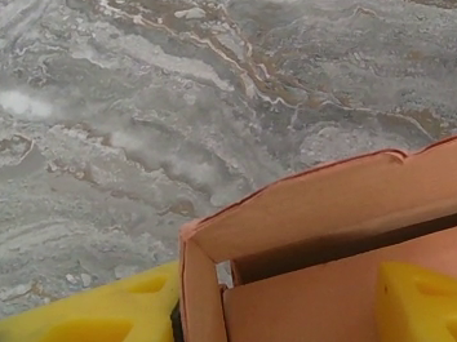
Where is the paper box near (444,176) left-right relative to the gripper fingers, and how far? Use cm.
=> Right: 2.6 cm
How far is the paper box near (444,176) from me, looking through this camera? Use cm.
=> 8.5 cm
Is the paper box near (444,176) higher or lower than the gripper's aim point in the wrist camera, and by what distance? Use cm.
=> Up: 2.3 cm
